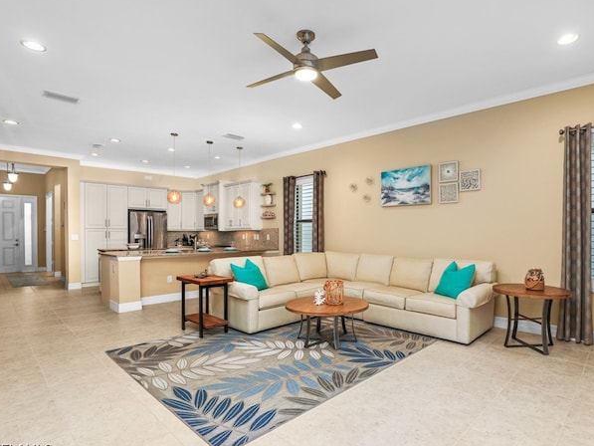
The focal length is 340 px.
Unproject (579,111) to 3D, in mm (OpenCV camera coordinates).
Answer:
(3191, -1252, 3904)

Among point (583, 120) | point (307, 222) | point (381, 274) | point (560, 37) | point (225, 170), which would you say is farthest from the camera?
point (225, 170)

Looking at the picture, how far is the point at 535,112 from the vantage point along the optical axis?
419 cm

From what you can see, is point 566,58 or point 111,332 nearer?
point 566,58

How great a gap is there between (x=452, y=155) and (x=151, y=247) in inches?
295

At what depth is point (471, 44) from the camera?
3.15m

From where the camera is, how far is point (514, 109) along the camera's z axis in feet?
14.2

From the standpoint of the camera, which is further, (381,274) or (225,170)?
(225,170)

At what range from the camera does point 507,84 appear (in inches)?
158

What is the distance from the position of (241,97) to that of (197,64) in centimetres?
91

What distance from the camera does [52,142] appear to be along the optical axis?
21.0 feet

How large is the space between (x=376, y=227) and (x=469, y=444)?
12.8 feet

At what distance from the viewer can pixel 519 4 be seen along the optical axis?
2.60 meters

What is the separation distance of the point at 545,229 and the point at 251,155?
5.57 m

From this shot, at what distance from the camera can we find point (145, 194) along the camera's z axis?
352 inches

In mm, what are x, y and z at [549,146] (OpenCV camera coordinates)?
(2991, -900, 4087)

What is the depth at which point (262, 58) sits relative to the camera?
3335mm

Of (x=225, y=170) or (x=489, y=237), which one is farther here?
(x=225, y=170)

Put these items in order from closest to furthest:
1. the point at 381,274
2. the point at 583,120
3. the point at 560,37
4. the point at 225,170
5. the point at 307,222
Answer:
the point at 560,37
the point at 583,120
the point at 381,274
the point at 307,222
the point at 225,170

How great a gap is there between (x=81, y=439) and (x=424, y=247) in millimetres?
4581

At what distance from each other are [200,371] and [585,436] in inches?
114

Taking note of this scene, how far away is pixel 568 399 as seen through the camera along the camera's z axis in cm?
261

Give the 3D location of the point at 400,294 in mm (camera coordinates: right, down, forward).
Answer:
(1346, 926, 4472)
